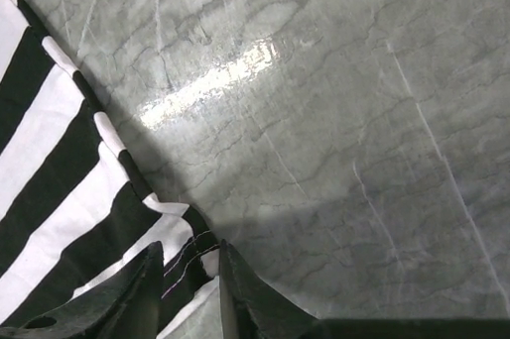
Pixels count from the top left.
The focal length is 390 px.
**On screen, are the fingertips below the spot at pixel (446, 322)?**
no

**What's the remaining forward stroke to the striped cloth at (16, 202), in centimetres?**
4.3 centimetres

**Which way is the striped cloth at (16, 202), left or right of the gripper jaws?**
left

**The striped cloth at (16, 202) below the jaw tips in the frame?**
no

